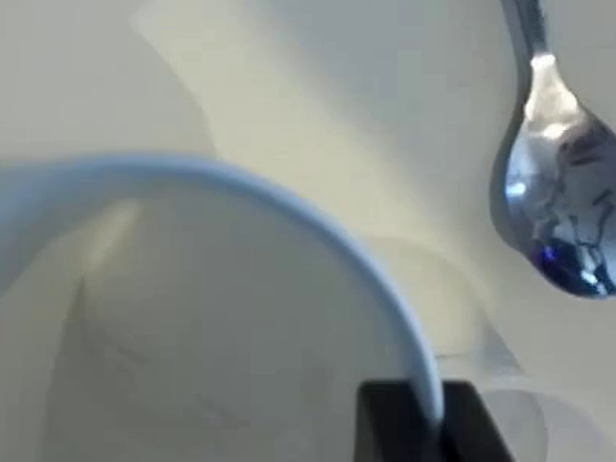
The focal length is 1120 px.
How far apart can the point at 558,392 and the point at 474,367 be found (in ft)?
0.089

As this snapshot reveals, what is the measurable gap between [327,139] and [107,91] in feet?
0.220

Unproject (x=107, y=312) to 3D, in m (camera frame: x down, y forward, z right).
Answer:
(0.020, 0.265, -0.048)

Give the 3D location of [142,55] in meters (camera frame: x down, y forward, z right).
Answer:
(-0.051, 0.334, -0.049)

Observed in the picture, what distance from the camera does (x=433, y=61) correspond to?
1.114 feet

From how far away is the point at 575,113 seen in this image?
33.6 centimetres

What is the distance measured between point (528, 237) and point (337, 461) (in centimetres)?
12.7

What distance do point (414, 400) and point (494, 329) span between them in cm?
19.2

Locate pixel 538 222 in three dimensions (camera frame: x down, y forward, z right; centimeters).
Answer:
(-0.2, 32.3, 6.4)

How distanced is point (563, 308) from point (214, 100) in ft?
0.402

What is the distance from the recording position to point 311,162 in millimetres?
340

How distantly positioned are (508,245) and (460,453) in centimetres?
20.5

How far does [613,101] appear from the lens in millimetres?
343

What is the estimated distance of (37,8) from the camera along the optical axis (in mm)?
332

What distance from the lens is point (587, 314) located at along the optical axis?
0.348m

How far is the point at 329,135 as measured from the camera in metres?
0.339

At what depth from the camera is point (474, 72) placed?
340 millimetres

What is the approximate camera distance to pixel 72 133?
0.335 metres
